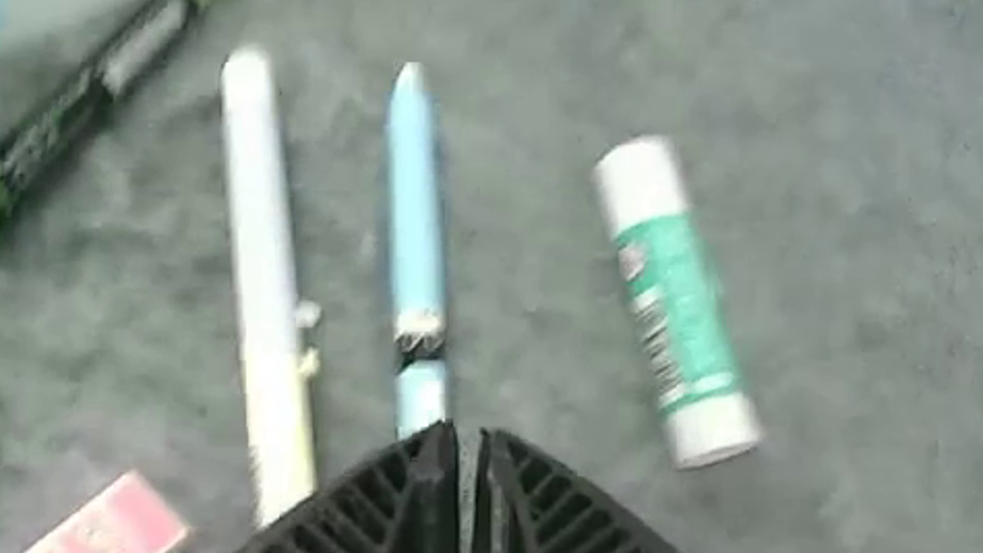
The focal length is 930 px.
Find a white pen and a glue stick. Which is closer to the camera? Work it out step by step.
White pen: at (261, 272), depth ≈ 20.0 cm
Glue stick: at (673, 303), depth ≈ 22.7 cm
Comparison: 20.0 < 22.7
Closer: white pen
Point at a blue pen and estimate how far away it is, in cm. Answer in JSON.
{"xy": [410, 230], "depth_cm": 21.9}
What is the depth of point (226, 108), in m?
0.221
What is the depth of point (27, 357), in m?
0.186
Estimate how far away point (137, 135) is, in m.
0.213
